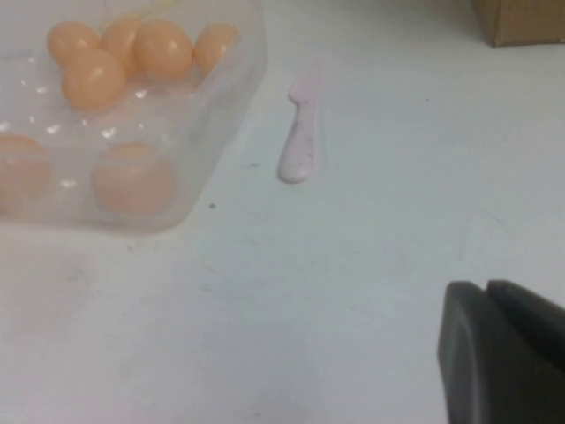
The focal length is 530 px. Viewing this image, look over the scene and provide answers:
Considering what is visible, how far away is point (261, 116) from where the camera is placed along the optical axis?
0.416 meters

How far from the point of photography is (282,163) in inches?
14.42

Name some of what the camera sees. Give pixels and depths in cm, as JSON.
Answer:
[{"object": "egg box", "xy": [222, 106], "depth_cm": 37.0}]

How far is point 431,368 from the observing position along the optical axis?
240mm

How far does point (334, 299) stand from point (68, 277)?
15.7 cm

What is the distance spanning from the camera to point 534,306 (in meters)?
0.100

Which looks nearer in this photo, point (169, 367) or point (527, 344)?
point (527, 344)

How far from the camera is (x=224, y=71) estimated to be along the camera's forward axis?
14.35 inches

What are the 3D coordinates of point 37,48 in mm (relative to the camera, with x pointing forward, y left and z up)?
(538, 238, 170)

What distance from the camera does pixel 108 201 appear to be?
1.047ft

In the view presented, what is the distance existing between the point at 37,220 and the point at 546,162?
32.6 centimetres

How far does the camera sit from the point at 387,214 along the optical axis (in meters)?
0.317

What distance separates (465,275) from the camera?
0.276 metres

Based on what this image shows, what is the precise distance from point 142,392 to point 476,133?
265 millimetres

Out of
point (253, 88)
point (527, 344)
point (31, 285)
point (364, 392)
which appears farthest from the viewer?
point (253, 88)

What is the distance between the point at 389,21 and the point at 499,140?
0.686 feet

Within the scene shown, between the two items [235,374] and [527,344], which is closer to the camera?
[527,344]

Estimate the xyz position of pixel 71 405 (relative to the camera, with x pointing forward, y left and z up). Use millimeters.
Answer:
(254, 97, -89)
